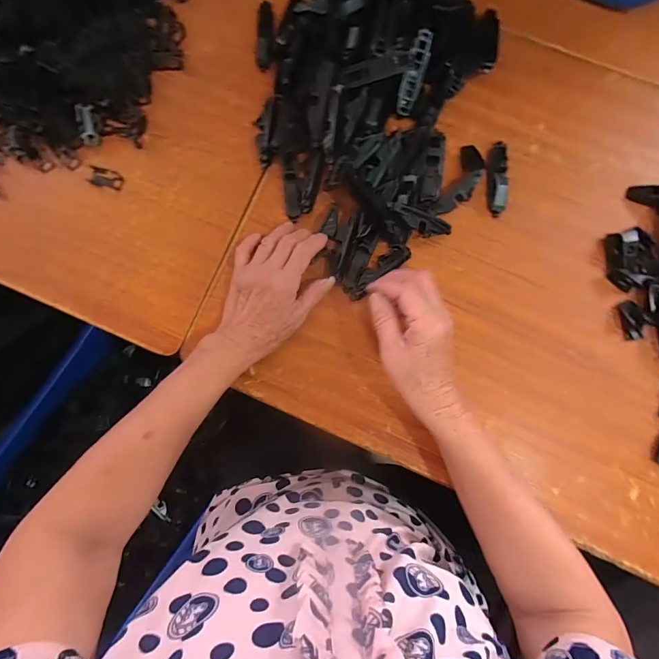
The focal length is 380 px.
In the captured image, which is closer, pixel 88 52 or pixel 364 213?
pixel 364 213

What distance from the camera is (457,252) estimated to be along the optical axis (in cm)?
43.1

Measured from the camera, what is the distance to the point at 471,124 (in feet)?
1.47

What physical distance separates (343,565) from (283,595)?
55 millimetres

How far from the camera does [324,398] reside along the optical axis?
41.0 centimetres

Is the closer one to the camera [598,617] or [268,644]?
[268,644]

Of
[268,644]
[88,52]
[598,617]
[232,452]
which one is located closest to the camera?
[268,644]

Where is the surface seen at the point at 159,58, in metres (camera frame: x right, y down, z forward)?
(-0.205, -0.325, 0.467)

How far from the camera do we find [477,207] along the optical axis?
0.43 meters

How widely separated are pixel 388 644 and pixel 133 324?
37.9cm

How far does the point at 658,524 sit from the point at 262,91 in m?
0.63

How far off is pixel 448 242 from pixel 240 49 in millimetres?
339

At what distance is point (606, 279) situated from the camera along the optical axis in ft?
1.38

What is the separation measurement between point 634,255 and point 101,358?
839mm

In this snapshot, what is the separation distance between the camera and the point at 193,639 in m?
0.21

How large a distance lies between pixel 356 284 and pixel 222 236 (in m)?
0.16

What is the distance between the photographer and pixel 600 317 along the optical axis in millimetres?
419

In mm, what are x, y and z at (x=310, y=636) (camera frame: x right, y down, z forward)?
(-11, 169, 202)

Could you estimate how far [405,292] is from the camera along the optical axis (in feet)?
1.09

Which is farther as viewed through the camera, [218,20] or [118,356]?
[118,356]

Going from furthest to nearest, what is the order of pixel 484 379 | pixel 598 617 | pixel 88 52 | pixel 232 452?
pixel 232 452
pixel 88 52
pixel 484 379
pixel 598 617

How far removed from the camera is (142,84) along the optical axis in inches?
18.10

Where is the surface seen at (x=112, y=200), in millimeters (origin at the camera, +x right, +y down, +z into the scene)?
(-256, -151, 446)
